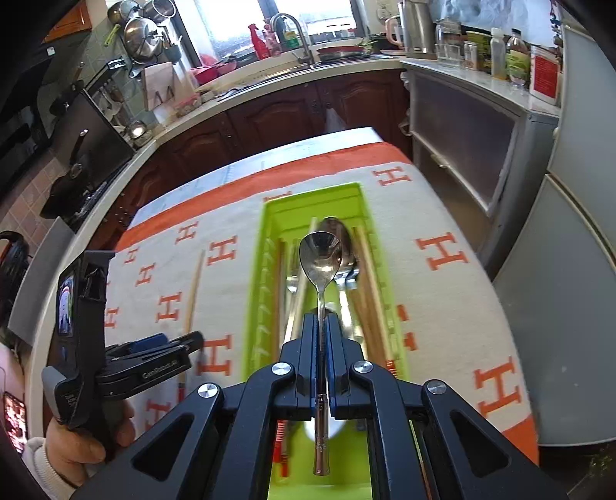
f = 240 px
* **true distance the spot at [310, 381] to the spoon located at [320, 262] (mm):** 77
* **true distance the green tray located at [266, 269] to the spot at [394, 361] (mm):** 148
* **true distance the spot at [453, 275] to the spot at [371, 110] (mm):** 895
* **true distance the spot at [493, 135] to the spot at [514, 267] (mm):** 340
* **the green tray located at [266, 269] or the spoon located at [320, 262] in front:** spoon
